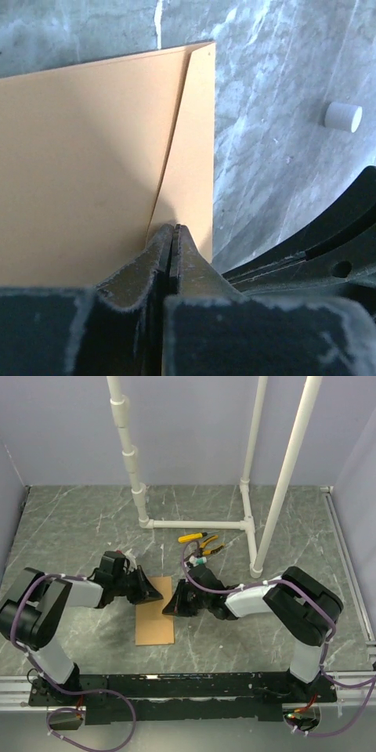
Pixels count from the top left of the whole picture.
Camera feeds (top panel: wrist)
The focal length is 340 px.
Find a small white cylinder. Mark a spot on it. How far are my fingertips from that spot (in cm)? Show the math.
Where the fingertips would meet: pixel (173, 230), depth: about 14.9 cm
Small white cylinder: pixel (342, 115), depth: about 24.9 cm
Ahead = object depth - fingertip depth = 24.9 - 14.9 = 10.0 cm
Right of the fingertips: about 12.0 cm
Down from the fingertips: about -7.3 cm
Straight-line distance = sqrt(ahead^2 + right^2 + down^2) = sqrt(10.0^2 + 12.0^2 + (-7.3)^2) = 17.2 cm
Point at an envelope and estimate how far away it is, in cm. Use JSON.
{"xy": [44, 149], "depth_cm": 9.8}
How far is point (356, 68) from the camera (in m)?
0.274
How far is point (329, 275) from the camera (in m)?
0.149
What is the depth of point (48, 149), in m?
0.099
